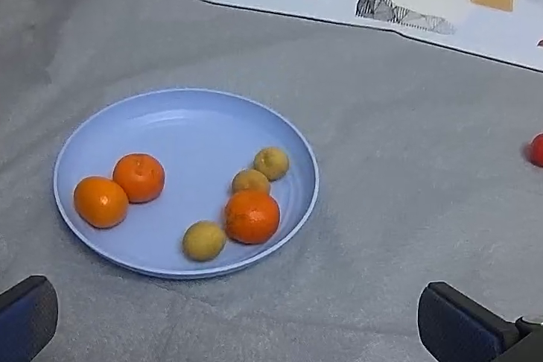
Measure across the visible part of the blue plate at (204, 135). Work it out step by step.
Physical span: about 19.6 cm
Edge pixels: (54, 183), (318, 183)
Apparent span = 318 - 54 = 264 px
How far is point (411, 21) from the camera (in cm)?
64.5
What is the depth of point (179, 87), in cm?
51.0
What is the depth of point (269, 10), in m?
0.649
